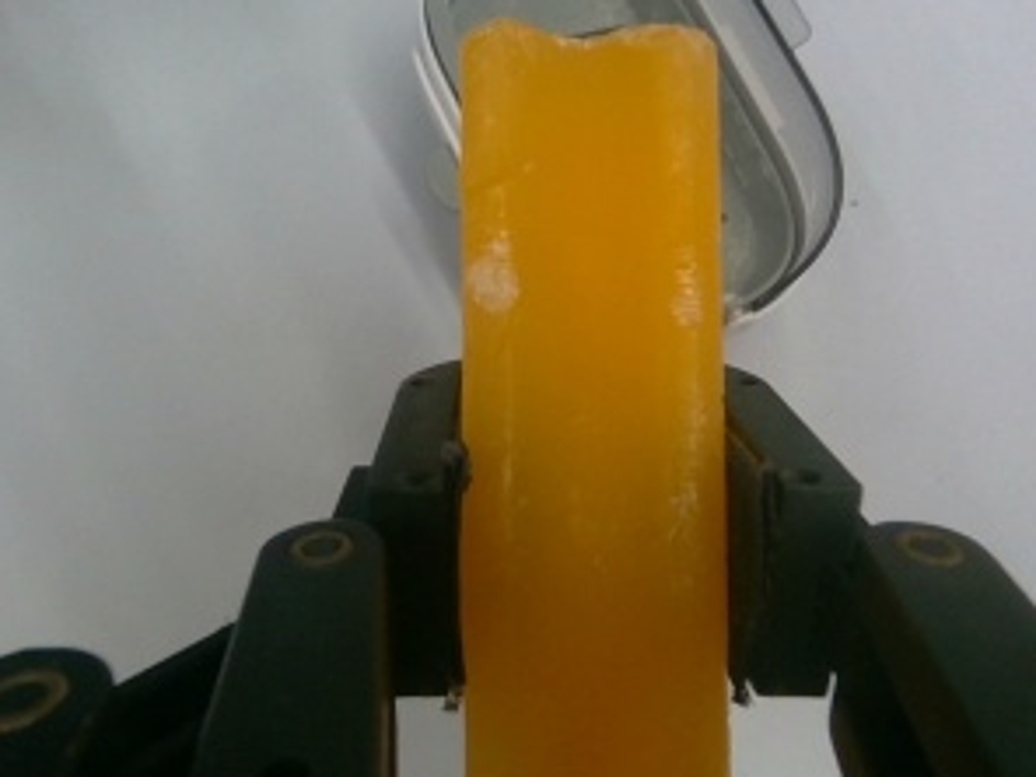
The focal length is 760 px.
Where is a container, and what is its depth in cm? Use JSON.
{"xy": [803, 155], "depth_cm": 18.5}
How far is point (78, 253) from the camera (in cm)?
23.1
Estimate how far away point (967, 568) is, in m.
0.069
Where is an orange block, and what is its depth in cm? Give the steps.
Pixel: (589, 435)
Edge pixels: (464, 412), (723, 410)
Span in pixels = √((723 - 464)² + (412 - 410)²) = 259 px
True span ≈ 2.9 cm
Distance = focal length × true span / span in pixels = 760 × 2.9 / 259 = 8.5 cm
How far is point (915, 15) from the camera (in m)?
0.258
